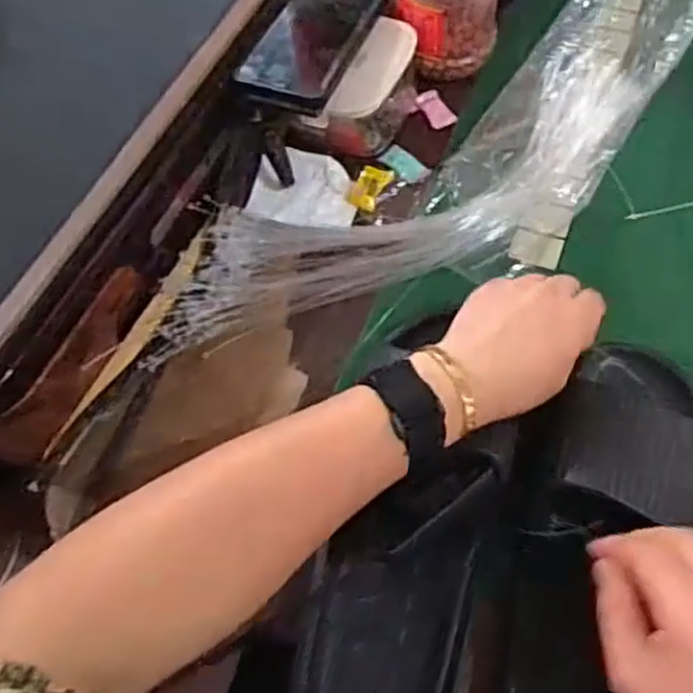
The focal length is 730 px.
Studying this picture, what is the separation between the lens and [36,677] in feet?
0.97

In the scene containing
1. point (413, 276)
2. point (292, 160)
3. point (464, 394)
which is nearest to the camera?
point (464, 394)

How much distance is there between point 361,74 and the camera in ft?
1.90

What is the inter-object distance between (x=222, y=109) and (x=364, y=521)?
330 mm

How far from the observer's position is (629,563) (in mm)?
352

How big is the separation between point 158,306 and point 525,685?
0.36 meters

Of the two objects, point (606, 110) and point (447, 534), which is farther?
point (606, 110)

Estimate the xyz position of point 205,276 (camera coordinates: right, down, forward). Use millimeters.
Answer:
(-103, -56, 578)

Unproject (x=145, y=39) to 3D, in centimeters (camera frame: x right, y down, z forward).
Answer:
(-19.7, -31.0, 74.1)

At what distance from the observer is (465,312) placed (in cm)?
43.6

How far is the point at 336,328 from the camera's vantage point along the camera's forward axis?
0.54m

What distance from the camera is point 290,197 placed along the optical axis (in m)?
0.60

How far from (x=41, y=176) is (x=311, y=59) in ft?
0.85

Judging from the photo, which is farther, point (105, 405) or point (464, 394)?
point (105, 405)

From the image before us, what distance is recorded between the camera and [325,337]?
544 millimetres

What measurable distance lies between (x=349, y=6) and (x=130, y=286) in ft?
1.10

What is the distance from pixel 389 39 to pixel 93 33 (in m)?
0.28

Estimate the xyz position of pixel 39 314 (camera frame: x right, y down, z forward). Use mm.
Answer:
(-187, -24, 497)

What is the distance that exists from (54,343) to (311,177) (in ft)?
0.75

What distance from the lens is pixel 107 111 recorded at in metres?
0.73

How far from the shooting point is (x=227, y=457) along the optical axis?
0.35m

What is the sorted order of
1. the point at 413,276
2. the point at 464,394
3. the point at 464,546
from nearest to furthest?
the point at 464,394, the point at 464,546, the point at 413,276

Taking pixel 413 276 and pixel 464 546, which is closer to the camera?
pixel 464 546
